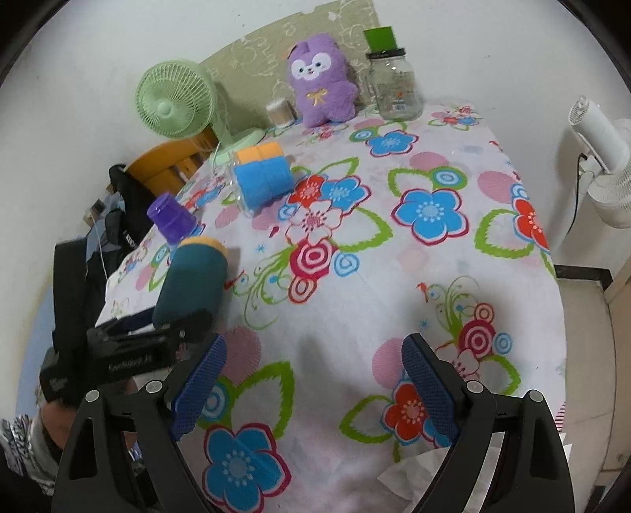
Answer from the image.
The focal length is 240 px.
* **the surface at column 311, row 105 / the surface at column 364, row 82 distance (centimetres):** 15
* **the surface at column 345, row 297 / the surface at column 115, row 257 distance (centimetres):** 116
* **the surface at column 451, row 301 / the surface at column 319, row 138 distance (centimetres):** 39
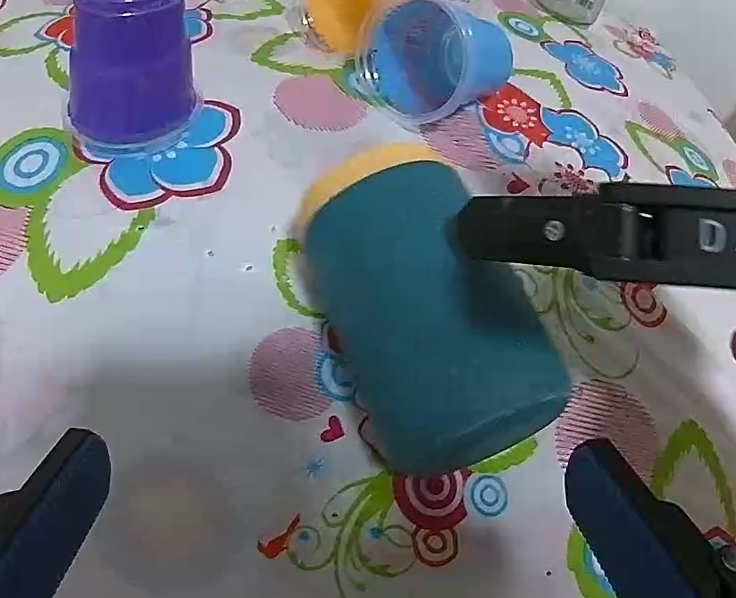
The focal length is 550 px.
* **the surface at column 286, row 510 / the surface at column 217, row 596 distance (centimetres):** 4
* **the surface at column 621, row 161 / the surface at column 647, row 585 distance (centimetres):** 34
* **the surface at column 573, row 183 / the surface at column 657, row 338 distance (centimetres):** 11
